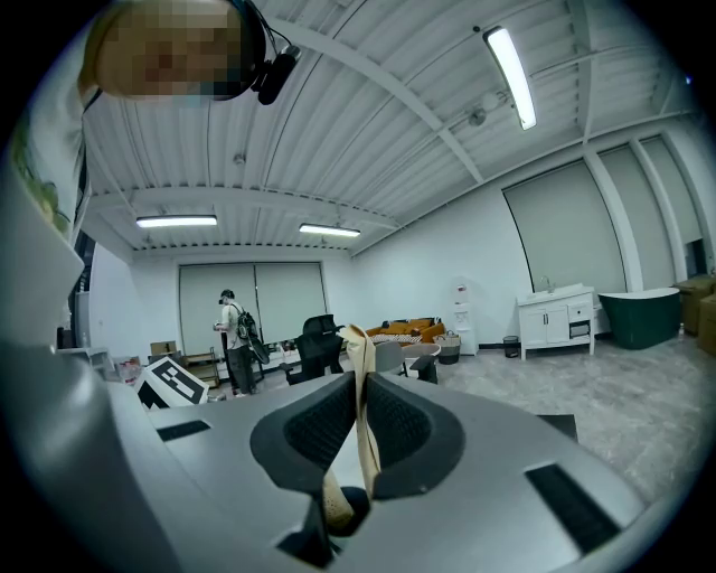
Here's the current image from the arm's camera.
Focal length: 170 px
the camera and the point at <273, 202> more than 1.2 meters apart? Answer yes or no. yes
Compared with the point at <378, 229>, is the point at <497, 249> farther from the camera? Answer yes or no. no
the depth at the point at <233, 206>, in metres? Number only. 2.29
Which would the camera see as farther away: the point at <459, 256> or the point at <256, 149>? point at <459, 256>
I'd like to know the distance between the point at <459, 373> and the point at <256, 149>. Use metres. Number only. 4.00
